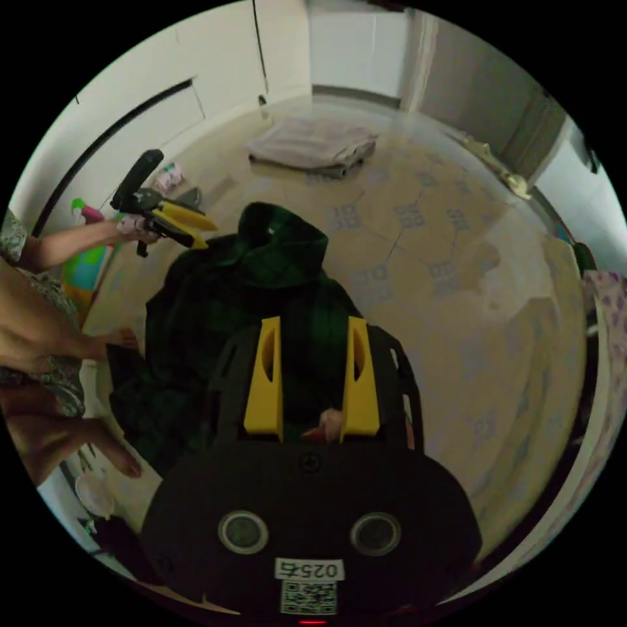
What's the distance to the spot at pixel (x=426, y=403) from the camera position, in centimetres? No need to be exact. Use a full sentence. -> From where the picture was taken, the spot at pixel (x=426, y=403) is about 25 cm away.
